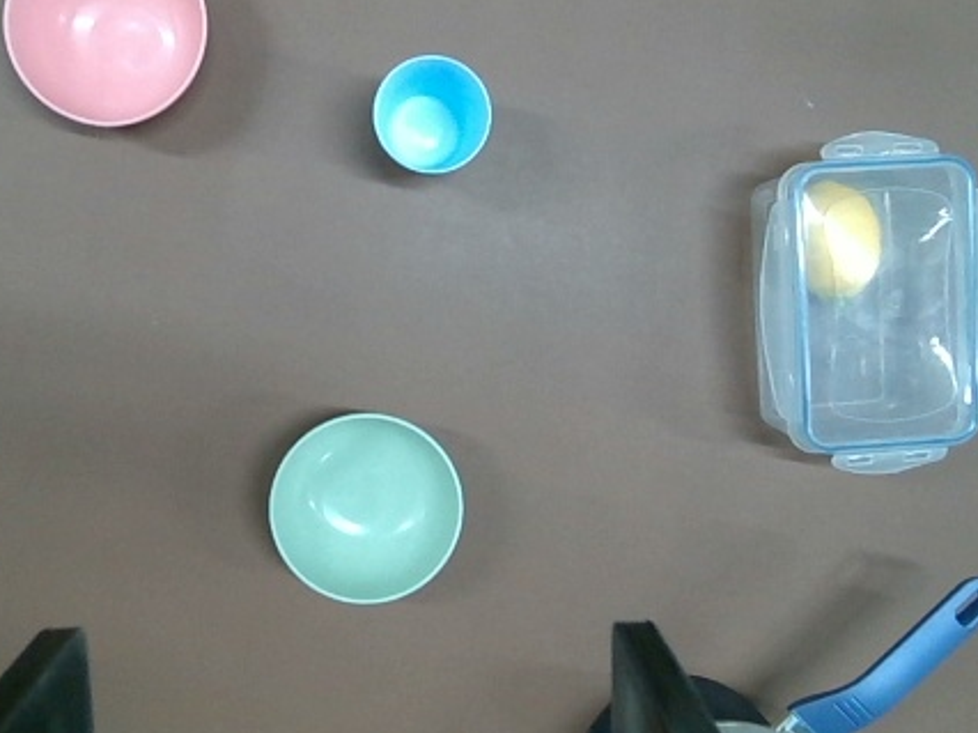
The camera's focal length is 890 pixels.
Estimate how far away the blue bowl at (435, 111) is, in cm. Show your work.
Real size ≈ 8.4 cm
Edges: (432, 56), (432, 173)
Size in pixels = 173 - 56 = 117 px
Distance from the camera = focal length · real size / size in pixels = 890 · 8.4 / 117 = 63.9 cm
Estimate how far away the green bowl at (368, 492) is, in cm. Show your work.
Real size ≈ 14.0 cm
Edges: (269, 508), (462, 508)
Size in pixels = 462 - 269 = 193 px
Distance from the camera = focal length · real size / size in pixels = 890 · 14.0 / 193 = 64.6 cm
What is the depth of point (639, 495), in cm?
68.4
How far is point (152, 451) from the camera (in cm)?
66.2
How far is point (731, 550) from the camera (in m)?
0.69
